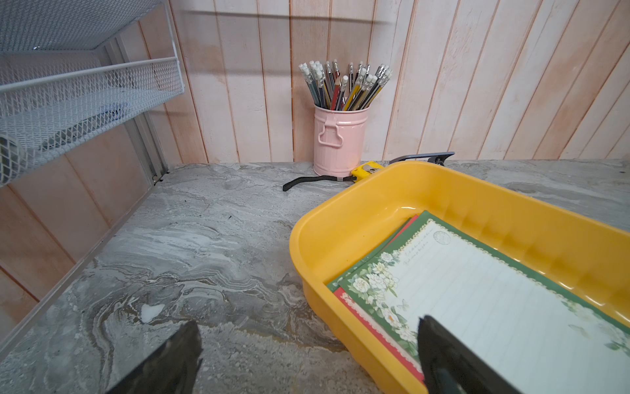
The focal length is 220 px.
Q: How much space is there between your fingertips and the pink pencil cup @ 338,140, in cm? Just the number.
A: 30.1
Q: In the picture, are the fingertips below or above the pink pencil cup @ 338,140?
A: below
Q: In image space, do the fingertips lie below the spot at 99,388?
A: no
